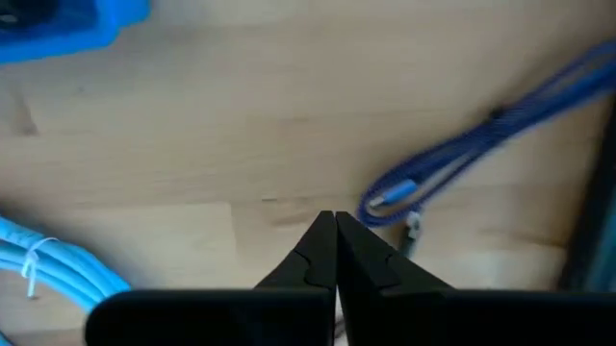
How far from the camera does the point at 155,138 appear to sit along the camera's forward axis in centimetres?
17.1

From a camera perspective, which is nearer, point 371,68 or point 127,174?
point 371,68

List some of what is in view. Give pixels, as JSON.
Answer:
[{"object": "purple USB cable", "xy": [462, 153]}]

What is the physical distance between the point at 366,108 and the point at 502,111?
0.072m

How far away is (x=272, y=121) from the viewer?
168 mm

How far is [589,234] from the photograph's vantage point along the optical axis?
18.8 centimetres

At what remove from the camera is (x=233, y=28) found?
0.150 m

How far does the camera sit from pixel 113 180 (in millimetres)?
180

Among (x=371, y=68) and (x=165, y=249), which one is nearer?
(x=371, y=68)

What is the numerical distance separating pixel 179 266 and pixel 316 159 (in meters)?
0.117

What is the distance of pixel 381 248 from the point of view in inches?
3.01

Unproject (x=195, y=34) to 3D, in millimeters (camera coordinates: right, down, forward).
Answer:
(-53, -66, 151)

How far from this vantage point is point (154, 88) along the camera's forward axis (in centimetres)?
16.1

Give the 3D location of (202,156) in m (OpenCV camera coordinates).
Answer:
(-0.058, -0.009, 0.175)

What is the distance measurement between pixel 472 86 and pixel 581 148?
78 mm

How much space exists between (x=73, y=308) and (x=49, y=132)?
130 mm

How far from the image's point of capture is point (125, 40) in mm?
151

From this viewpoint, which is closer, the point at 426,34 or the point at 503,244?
the point at 426,34
